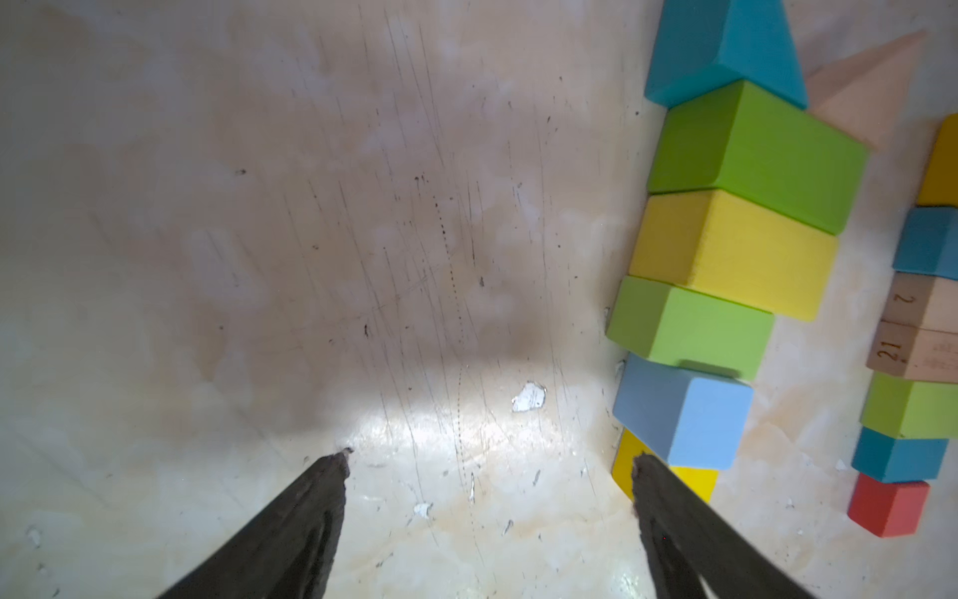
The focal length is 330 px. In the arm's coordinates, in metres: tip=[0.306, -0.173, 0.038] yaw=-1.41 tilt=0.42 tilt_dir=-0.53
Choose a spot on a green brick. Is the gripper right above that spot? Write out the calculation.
Green brick: pixel (740, 142)
Going straight down, the gripper lands at: (461, 424)
Offset right in the picture ≈ 0.079 m
Offset up in the picture ≈ 0.088 m
Picture right, in the arm's axes = (cos(yaw), sin(yaw)) = (cos(-1.41), sin(-1.41)) = (0.160, -0.987)
Picture up, in the arm's axes = (-sin(yaw), cos(yaw)) = (0.987, 0.160)
Move = offset right × picture right + offset up × picture up = 0.079 × (0.160, -0.987) + 0.088 × (0.987, 0.160) = (0.099, -0.064) m
Goal = tip + move = (0.306, -0.173) + (0.099, -0.064) = (0.405, -0.237) m
Distance to move = √(0.099² + (-0.064)²) = 0.118 m
Lined up (within 0.02 m)? 0.118 ≥ 0.02, so no
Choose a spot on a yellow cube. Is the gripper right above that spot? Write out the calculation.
Yellow cube: pixel (716, 244)
Going straight down, the gripper lands at: (461, 424)
Offset right in the picture ≈ 0.075 m
Offset up in the picture ≈ 0.061 m
Picture right, in the arm's axes = (cos(yaw), sin(yaw)) = (cos(-1.41), sin(-1.41)) = (0.160, -0.987)
Picture up, in the arm's axes = (-sin(yaw), cos(yaw)) = (0.987, 0.160)
Move = offset right × picture right + offset up × picture up = 0.075 × (0.160, -0.987) + 0.061 × (0.987, 0.160) = (0.072, -0.064) m
Goal = tip + move = (0.306, -0.173) + (0.072, -0.064) = (0.378, -0.237) m
Distance to move = √(0.072² + (-0.064)²) = 0.096 m
Lined up (within 0.02 m)? 0.096 ≥ 0.02, so no
